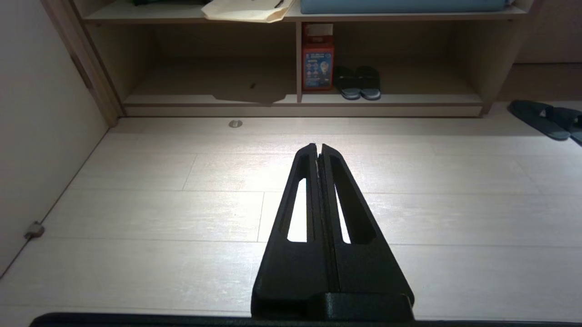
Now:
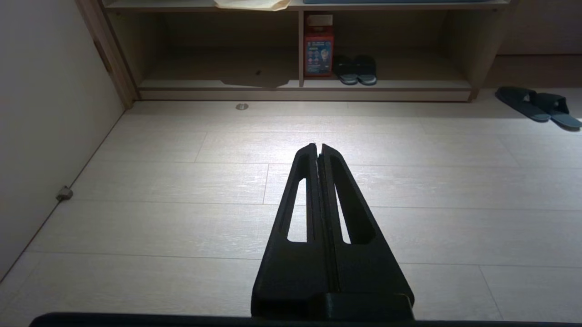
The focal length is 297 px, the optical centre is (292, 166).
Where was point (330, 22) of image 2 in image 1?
[330, 32]
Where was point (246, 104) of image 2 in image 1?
[240, 121]
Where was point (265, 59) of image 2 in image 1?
[260, 71]
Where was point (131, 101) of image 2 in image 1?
[115, 118]
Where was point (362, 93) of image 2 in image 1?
[365, 109]
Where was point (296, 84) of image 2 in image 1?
[294, 99]
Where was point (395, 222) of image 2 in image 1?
[406, 264]
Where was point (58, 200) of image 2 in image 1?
[26, 239]
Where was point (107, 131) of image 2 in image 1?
[88, 153]
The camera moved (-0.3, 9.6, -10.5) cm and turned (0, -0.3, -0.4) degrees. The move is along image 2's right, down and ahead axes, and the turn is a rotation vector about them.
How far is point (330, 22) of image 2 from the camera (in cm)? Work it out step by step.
Match in image 1: (330, 32)
Lens distortion: small
Without the rotation = (330, 32) rotated by (0, 0.3, 0.4) degrees = (333, 32)
Shift in y = 32 − 22 = 10 px
Pixels from centre = 32 − 166 = -134 px
Depth = (focal length × move down − pixels from centre × move ahead) / shift = (297 × 9.6 − (-134) × (-10.5)) / 10 = (2851.2 − 1407) / 10 = 1444.2 / 10 = 144.4 cm
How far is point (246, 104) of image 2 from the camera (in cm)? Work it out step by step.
Match in image 1: (240, 121)
Lens distortion: small
Without the rotation = (240, 121) rotated by (0, 0.3, 0.4) degrees = (242, 121)
Shift in y = 121 − 104 = 17 px
Pixels from centre = 121 − 166 = -45 px
Depth = (focal length × move down − pixels from centre × move ahead) / shift = (297 × 9.6 − (-45) × (-10.5)) / 17 = (2851.2 − 472.5) / 17 = 2378.7 / 17 = 139.9 cm
